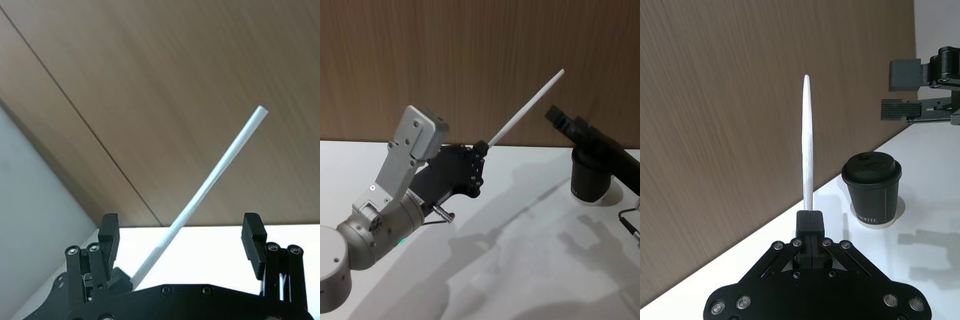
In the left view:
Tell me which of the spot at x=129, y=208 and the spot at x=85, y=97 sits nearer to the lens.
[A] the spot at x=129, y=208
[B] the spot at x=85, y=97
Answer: [B] the spot at x=85, y=97
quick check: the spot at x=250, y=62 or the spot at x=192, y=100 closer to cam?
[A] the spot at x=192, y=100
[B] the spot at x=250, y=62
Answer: [B] the spot at x=250, y=62
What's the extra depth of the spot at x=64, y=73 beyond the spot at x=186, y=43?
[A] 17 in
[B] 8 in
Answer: [B] 8 in
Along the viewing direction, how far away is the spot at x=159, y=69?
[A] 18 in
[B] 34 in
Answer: [A] 18 in
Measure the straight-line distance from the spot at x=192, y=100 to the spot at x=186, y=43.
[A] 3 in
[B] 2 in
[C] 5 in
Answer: [A] 3 in
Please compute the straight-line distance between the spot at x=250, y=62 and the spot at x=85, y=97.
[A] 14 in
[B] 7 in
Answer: [A] 14 in
